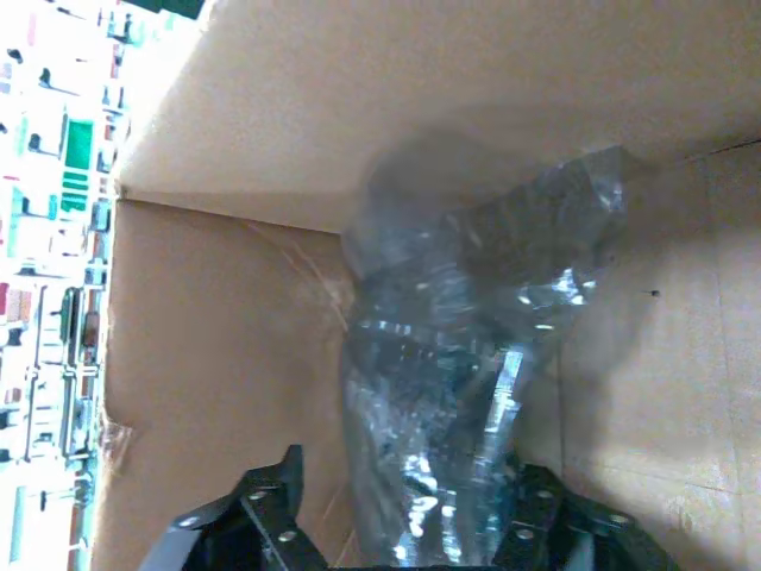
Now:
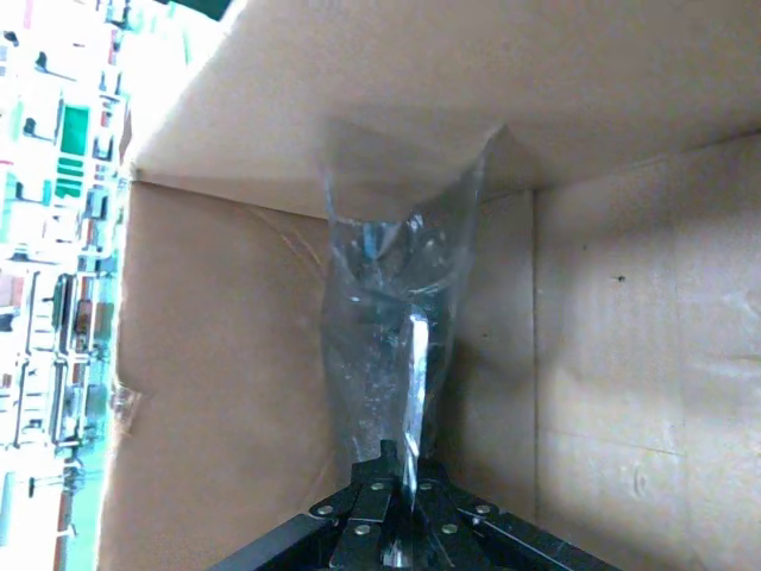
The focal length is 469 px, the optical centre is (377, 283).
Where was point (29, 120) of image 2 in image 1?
[34, 136]
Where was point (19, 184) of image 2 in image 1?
[25, 199]
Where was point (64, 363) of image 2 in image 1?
[73, 376]
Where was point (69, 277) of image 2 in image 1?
[76, 290]
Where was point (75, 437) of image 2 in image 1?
[85, 449]
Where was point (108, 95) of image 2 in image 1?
[111, 109]
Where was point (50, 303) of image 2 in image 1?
[58, 317]
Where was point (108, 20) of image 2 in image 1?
[110, 35]
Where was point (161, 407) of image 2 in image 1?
[154, 443]
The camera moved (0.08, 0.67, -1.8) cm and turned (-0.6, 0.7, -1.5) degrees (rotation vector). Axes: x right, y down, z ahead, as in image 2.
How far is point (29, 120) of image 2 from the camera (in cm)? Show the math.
Match in image 1: (34, 136)
Lens distortion: small
With the camera's turn undone = (34, 136) rotated by (0.6, -0.7, 1.5) degrees = (28, 120)
Parallax in x = 28 − 29 = -1 px, too small to triangulate
Depth by eye ≈ 542.8 cm
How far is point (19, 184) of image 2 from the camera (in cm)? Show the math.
Match in image 1: (25, 199)
Lens distortion: small
With the camera's turn undone = (25, 199) rotated by (0.6, -0.7, 1.5) degrees = (18, 184)
Parallax in x = 18 − 19 = -1 px, too small to triangulate
Depth by eye ≈ 533.7 cm
